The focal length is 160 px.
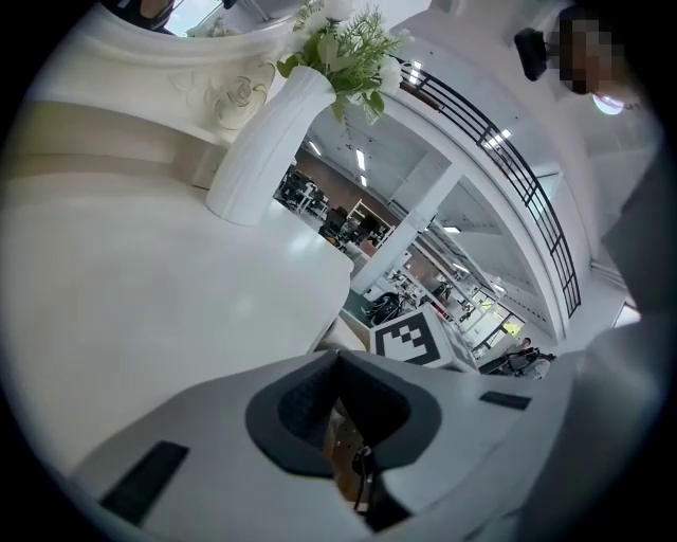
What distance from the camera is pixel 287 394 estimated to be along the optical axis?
0.056 meters

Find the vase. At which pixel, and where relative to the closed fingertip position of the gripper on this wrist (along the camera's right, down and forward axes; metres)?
(263, 149), offset (-0.100, -0.201, 0.053)

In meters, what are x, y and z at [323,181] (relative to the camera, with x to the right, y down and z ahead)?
(-0.403, -2.393, 4.112)

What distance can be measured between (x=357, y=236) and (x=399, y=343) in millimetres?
3767

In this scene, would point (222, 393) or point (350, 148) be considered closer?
point (222, 393)

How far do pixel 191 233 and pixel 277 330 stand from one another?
0.139 meters

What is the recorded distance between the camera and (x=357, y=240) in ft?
12.442

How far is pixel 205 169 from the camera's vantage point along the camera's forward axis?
7.56 inches

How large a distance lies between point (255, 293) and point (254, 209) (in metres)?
0.136

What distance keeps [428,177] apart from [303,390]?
143.29 inches

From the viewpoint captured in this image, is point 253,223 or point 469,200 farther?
point 469,200

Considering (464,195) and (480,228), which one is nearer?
(464,195)

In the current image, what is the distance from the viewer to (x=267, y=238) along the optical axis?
0.239 meters

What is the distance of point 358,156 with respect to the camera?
3.648 meters

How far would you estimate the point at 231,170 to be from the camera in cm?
16.6

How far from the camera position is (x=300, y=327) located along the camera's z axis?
0.147 meters

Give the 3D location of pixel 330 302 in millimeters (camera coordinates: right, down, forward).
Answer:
(-10, 48, 218)

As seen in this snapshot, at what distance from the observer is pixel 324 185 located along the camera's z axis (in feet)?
13.565
